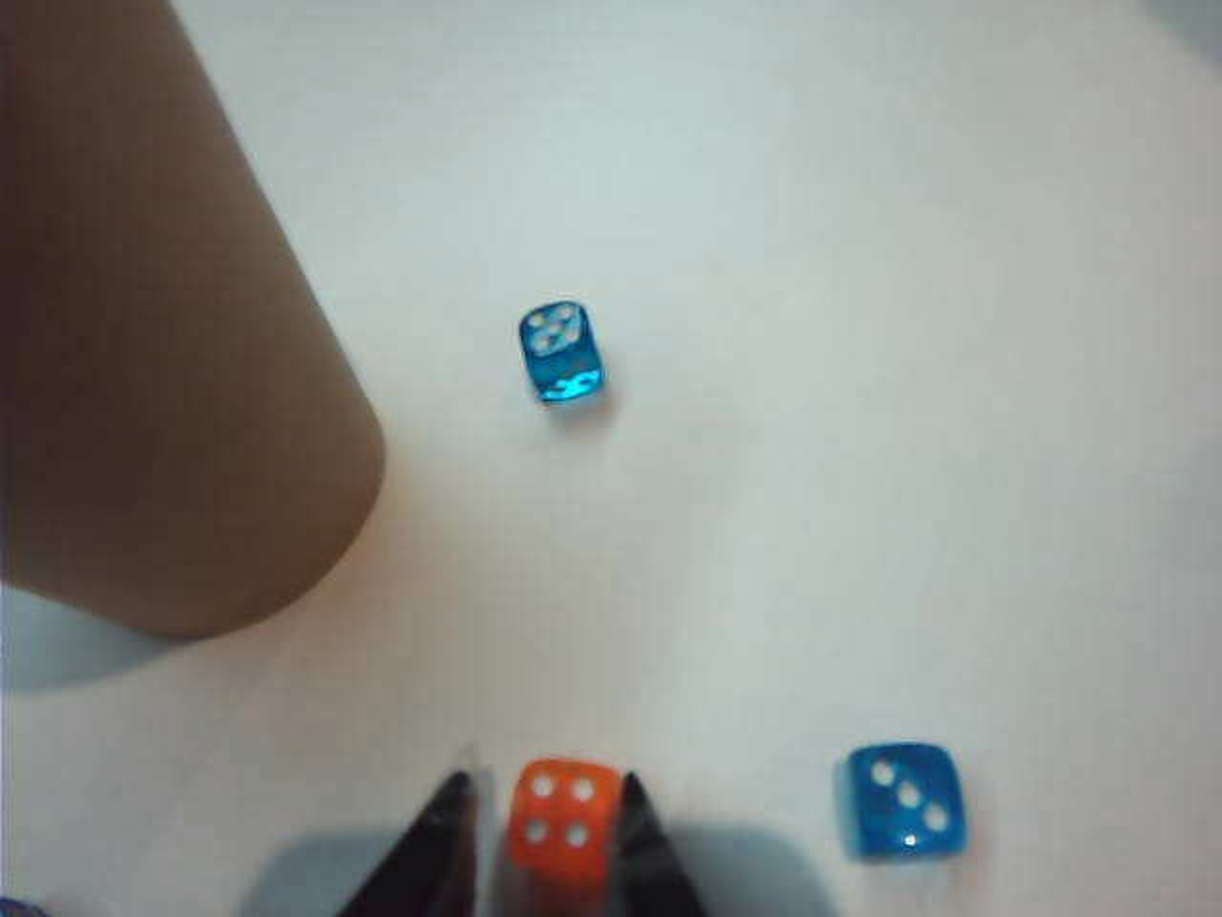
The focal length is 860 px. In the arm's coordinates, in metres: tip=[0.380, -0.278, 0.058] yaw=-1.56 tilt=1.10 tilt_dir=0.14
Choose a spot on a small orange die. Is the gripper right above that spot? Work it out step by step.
Small orange die: at (562, 816)
Spot straight below the gripper: (558, 819)
Gap right in the image: about 0.000 m
Gap up in the image: about 0.001 m
Image right, in the arm's axes = (cos(yaw), sin(yaw)) = (cos(-1.56), sin(-1.56)) = (0.011, -1.000)
Image up, in the arm's axes = (-sin(yaw), cos(yaw)) = (1.000, 0.011)
Move = gap right * image right + gap up * image up = 0.000 * (0.011, -1.000) + 0.001 * (1.000, 0.011) = (0.001, 0.000) m
Goal = tip + move = (0.380, -0.278) + (0.001, 0.000) = (0.381, -0.278) m
Length of the move = sqrt(0.001^2 + 0.000^2) = 0.001 m
Lined up (within 0.02 m)? 0.001 < 0.02, so yes
